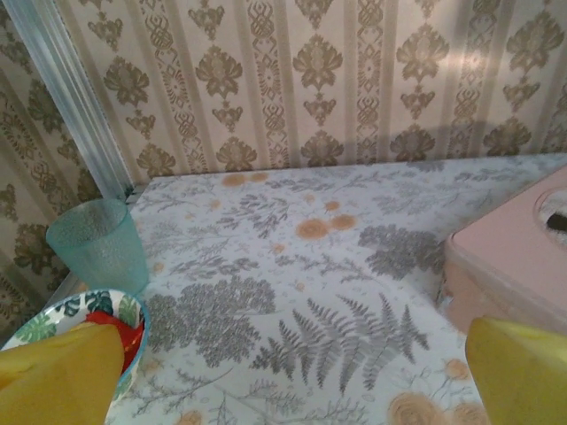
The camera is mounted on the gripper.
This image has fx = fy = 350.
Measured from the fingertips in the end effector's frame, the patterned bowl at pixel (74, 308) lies 19.8 cm left, 14.5 cm down and 17.5 cm forward.
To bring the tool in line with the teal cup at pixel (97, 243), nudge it left.
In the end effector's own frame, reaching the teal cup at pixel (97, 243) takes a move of 17.6 cm left, 9.1 cm down and 20.1 cm forward.
